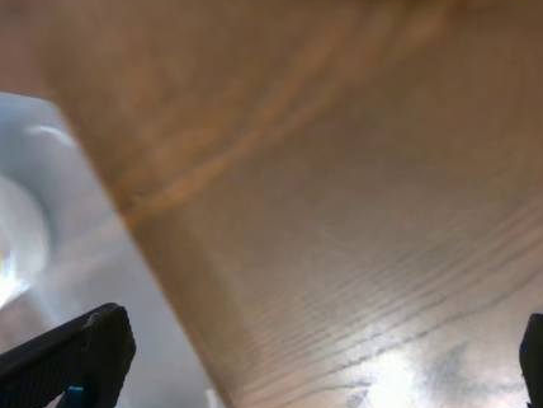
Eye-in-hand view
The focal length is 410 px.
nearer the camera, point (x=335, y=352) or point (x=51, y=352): point (x=51, y=352)
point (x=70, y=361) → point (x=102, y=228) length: 11 inches
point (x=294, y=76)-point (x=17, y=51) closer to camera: point (x=294, y=76)
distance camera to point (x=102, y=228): 13 inches
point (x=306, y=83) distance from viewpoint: 10 inches
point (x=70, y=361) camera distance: 3 inches
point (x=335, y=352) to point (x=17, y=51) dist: 13 inches
